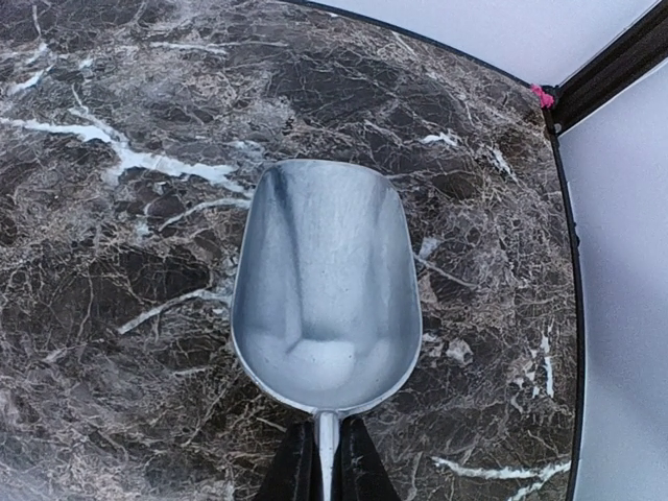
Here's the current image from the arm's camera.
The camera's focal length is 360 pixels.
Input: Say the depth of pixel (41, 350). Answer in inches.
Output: Pixel (41, 350) sits about 4.6 in away.
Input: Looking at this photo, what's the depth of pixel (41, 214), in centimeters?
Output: The depth is 13.1 cm.
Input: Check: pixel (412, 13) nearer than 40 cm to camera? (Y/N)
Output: Y
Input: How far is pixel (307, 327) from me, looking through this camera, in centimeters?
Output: Around 12.6 cm.
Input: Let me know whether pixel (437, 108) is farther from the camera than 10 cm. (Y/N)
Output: Y
